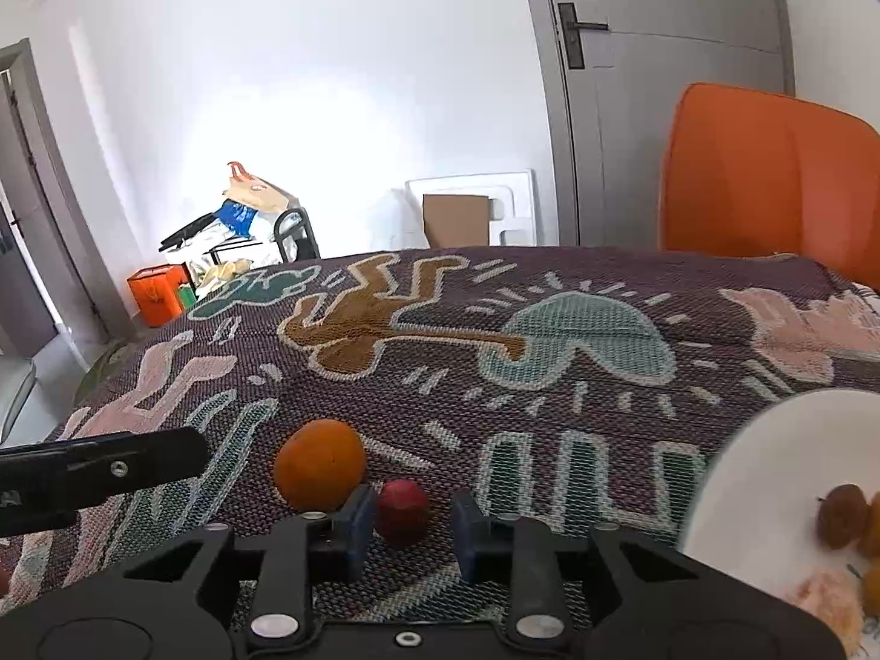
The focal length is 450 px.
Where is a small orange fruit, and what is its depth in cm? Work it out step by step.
Location: (320, 464)
Endpoints: (288, 504), (351, 427)
Apparent span = √((351 − 288)² + (504 − 427)²) = 99 px
Real span ≈ 4.4 cm
Distance from the camera = focal length × real span ÷ apparent span = 450 × 4.4 ÷ 99 = 20.0 cm
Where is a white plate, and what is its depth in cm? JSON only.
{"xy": [750, 524], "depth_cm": 11.8}
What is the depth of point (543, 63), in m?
1.102
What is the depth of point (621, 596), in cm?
6.0
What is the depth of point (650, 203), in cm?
126.7
